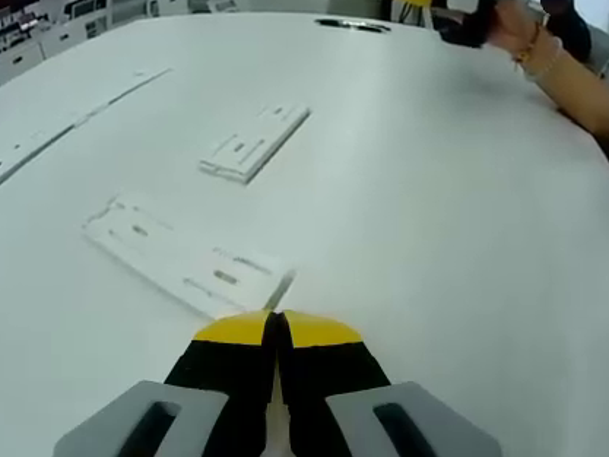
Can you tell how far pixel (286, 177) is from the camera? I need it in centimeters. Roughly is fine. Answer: 22 cm
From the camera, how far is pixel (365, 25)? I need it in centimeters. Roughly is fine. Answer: 57 cm
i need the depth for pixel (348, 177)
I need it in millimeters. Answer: 224 mm
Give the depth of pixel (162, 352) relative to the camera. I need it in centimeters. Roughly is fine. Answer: 13 cm
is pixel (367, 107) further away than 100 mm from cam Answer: yes
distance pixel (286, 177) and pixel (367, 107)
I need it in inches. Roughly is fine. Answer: 5 in
